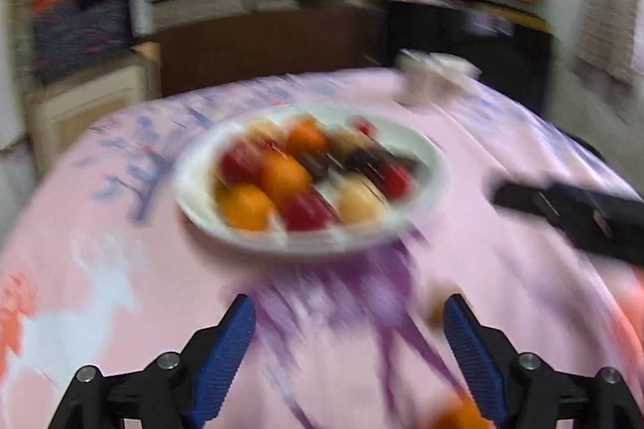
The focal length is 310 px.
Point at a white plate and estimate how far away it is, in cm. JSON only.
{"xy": [195, 165], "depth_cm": 28.3}
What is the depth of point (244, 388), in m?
0.15
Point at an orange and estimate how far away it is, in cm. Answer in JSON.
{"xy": [248, 208], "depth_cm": 21.6}
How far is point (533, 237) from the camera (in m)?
0.25
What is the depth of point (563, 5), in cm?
99.2
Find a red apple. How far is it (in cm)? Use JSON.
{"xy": [306, 210], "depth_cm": 21.1}
